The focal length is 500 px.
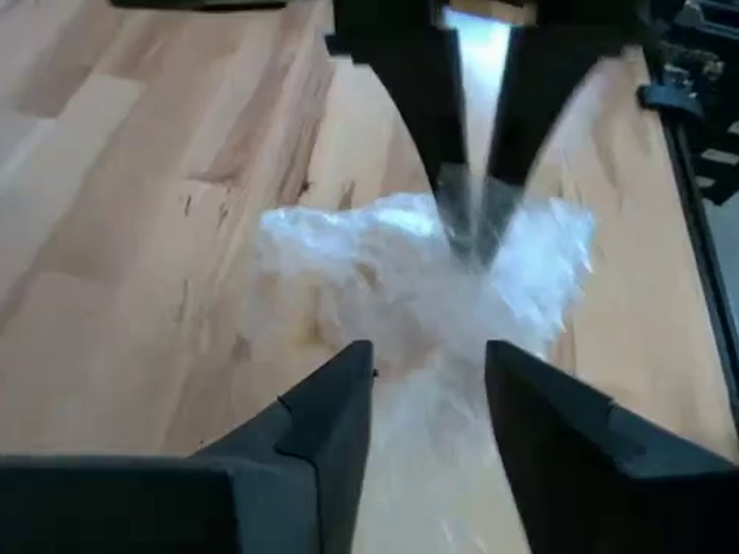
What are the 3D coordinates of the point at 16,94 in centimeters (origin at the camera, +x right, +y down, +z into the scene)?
(-24.5, -12.6, 34.8)

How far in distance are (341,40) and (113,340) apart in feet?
0.69

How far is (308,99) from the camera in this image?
0.39 metres

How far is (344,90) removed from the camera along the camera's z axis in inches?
15.63

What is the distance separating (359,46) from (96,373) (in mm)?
215

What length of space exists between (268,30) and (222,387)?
1.040ft

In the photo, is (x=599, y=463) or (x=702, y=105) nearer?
(x=599, y=463)

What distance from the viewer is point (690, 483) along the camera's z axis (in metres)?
0.05

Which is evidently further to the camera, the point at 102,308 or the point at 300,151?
the point at 300,151

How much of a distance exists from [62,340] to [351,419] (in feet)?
0.79

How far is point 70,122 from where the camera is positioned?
34.1 centimetres

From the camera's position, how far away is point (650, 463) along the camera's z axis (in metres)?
0.06

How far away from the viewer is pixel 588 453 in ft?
0.22

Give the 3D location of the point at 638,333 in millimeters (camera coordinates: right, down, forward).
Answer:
(170, 35, 309)

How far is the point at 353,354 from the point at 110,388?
0.20 meters

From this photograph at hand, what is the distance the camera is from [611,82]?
17.91 inches

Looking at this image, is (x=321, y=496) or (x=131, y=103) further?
(x=131, y=103)

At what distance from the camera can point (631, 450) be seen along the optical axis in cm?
6.1

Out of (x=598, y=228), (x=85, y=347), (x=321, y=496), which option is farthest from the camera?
(x=598, y=228)

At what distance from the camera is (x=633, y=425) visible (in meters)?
0.07

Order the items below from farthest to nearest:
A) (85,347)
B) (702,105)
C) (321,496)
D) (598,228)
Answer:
(702,105) → (598,228) → (85,347) → (321,496)

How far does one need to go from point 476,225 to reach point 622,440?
0.311 ft

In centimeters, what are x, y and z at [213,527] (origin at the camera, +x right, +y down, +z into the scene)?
(-1.2, 1.9, 3.7)
